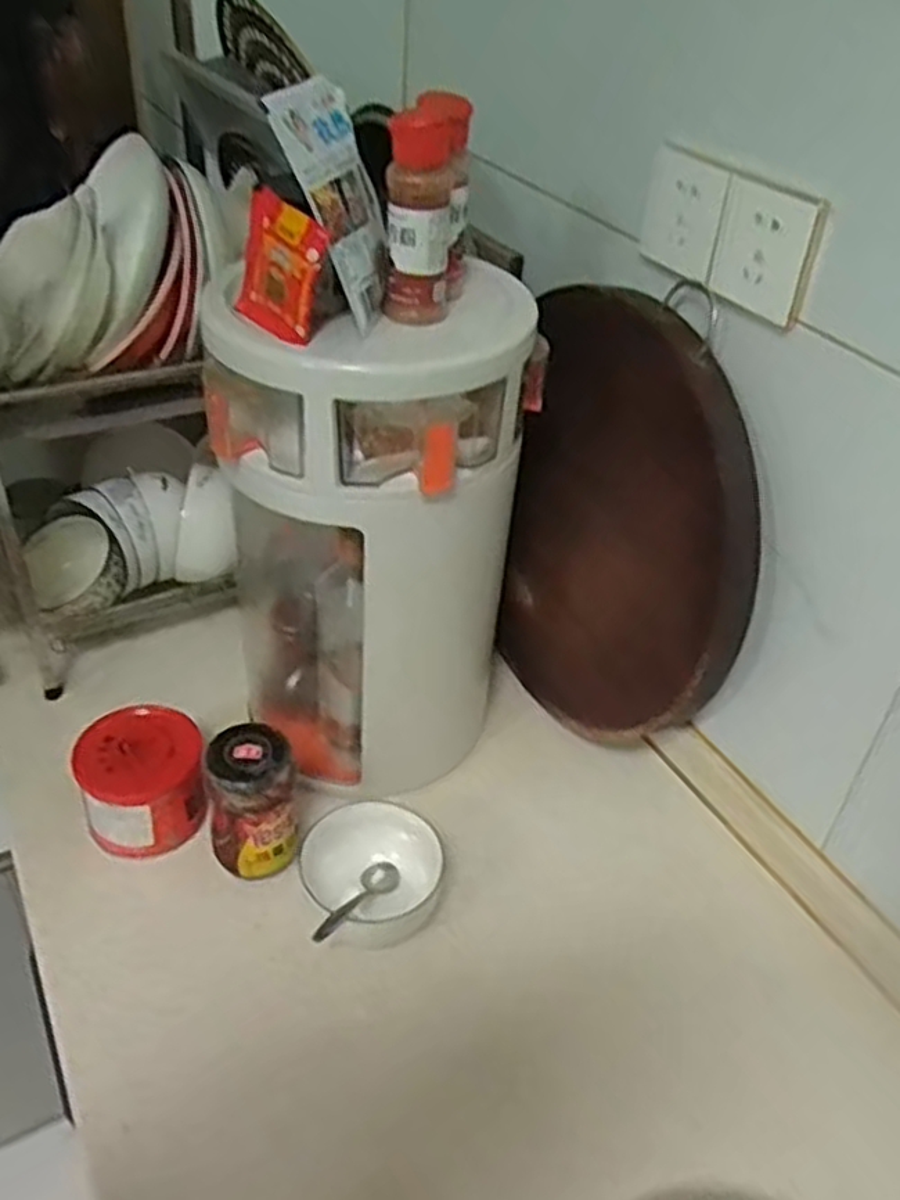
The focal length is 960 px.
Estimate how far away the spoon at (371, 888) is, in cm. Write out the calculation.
Edges: (311, 936), (399, 872)
Real size across the line of sight ≈ 8.0 cm
Size in pixels = sqrt((399 - 311)^2 + (936 - 872)^2) = 109 px
Depth = focal length * real size / size in pixels = 960 * 8.0 / 109 = 70.5 cm
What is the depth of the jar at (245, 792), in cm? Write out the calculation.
Edges: (245, 723), (260, 880)
Real size across the line of sight ≈ 12.2 cm
Size in pixels = sqrt((260 - 245)^2 + (880 - 723)^2) = 158 px
Depth = focal length * real size / size in pixels = 960 * 12.2 / 158 = 74.1 cm
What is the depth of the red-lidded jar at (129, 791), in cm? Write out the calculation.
Edges: (137, 705), (138, 860)
Real size across the line of sight ≈ 12.4 cm
Size in pixels = sqrt((138 - 137)^2 + (860 - 705)^2) = 155 px
Depth = focal length * real size / size in pixels = 960 * 12.4 / 155 = 76.8 cm
